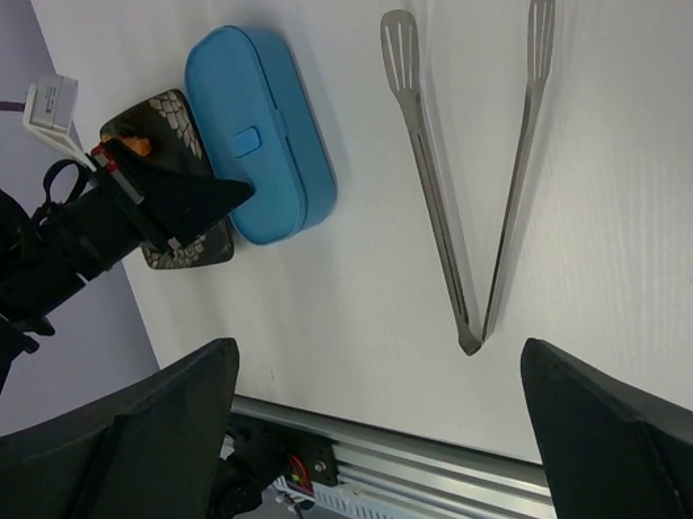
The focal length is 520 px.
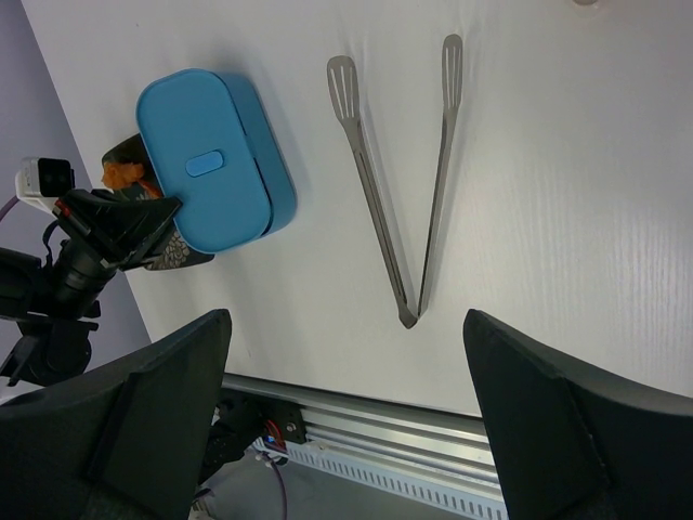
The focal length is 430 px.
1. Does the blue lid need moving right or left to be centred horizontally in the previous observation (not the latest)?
Right.
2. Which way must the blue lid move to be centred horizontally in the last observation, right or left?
Right.
